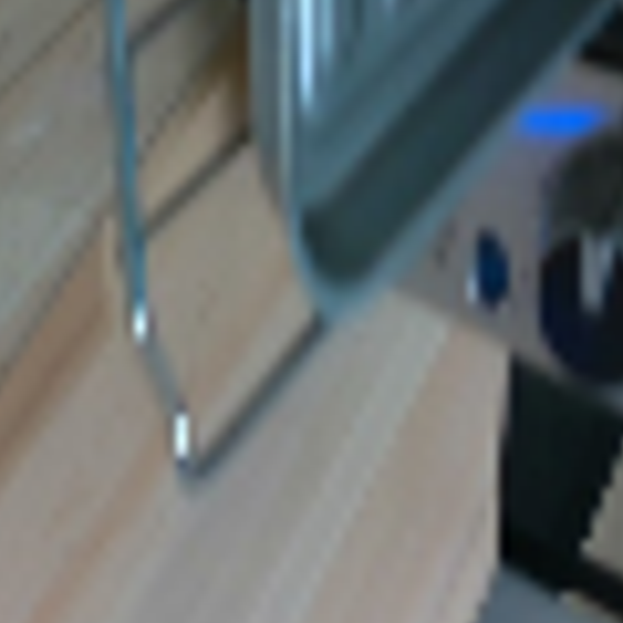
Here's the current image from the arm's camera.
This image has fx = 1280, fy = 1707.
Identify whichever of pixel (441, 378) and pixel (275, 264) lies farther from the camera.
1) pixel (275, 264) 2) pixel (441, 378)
2
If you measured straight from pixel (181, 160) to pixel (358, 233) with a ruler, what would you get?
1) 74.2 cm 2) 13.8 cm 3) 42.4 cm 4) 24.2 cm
2
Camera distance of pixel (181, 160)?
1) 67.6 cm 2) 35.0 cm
2
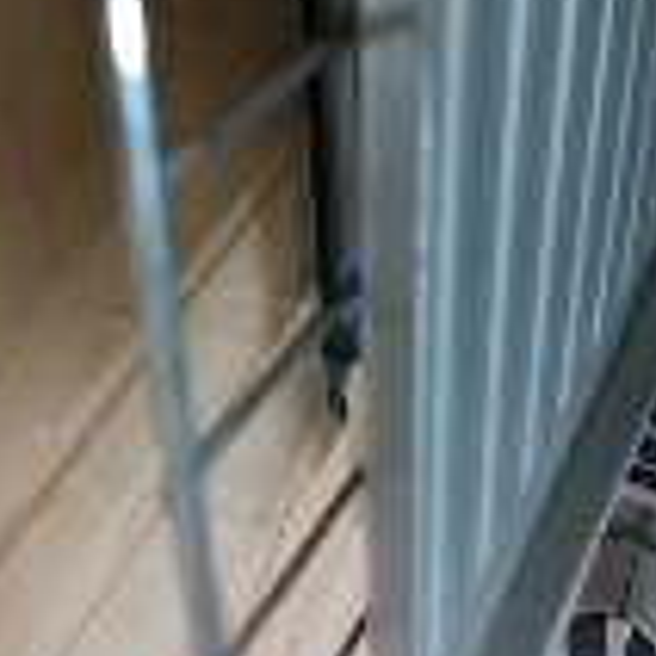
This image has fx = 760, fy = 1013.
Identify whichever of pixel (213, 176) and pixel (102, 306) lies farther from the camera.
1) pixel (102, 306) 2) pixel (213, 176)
2
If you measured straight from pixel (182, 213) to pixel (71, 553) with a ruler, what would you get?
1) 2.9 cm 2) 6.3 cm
2
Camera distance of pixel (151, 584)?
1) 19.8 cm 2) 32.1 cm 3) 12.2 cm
1
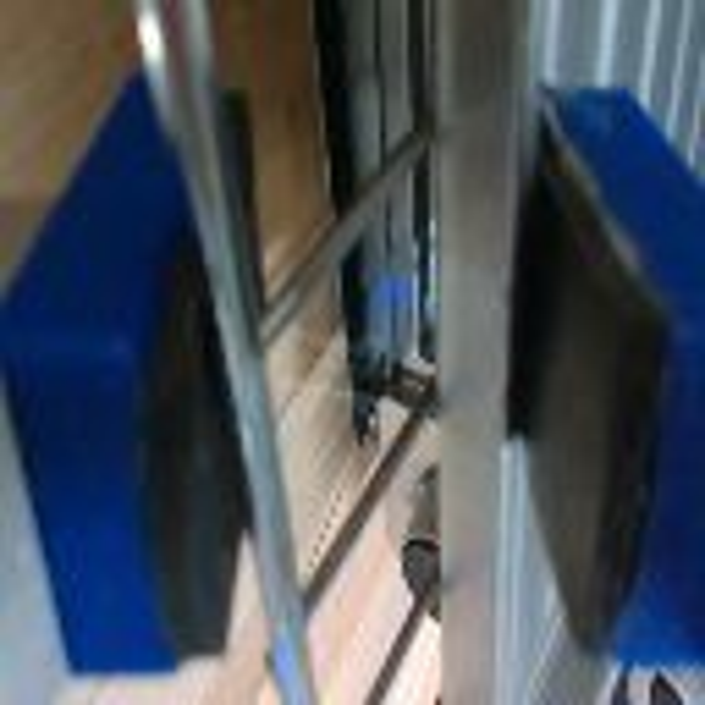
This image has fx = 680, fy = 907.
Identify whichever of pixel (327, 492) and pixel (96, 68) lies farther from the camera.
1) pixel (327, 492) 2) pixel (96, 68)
1
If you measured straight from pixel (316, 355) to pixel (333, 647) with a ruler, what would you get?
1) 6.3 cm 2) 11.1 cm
2
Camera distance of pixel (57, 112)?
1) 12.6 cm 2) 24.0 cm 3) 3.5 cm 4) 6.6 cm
1
